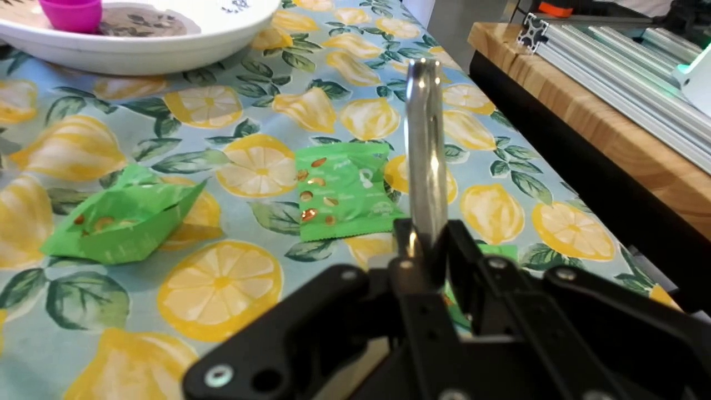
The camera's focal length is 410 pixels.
Looking at the shiny handle at pixel (423,95), how wide is it? Give it in m. Number only.
Answer:
0.015
How long is the shiny handle at pixel (423,95) at its longest point? Give it in m. Number only.
Answer:
0.076
How far from the camera would you say the pink cup at pixel (73,21) is? Give it in m. Number only.
Answer:
0.429
From this vantage point, how far off is the shiny handle at pixel (423,95)? Give it in m. Number only.
Answer:
0.160
